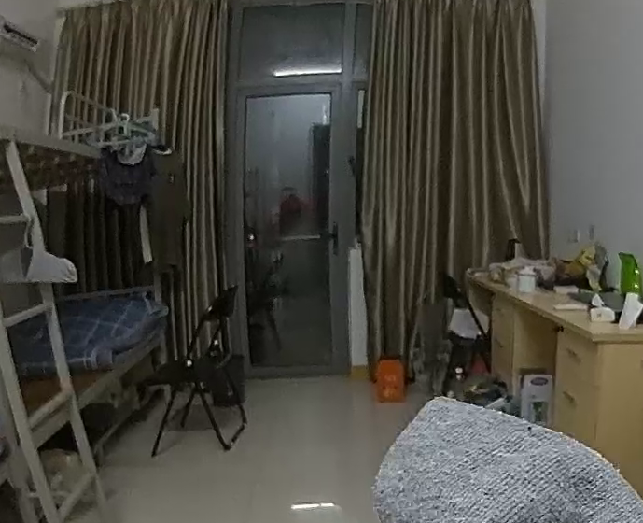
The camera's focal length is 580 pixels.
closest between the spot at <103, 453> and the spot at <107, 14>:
the spot at <103, 453>
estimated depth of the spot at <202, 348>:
3.52 meters
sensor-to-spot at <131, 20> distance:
3.66 meters
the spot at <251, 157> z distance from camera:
3.89 meters
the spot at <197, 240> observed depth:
3.71 meters
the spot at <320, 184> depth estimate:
3.89 meters
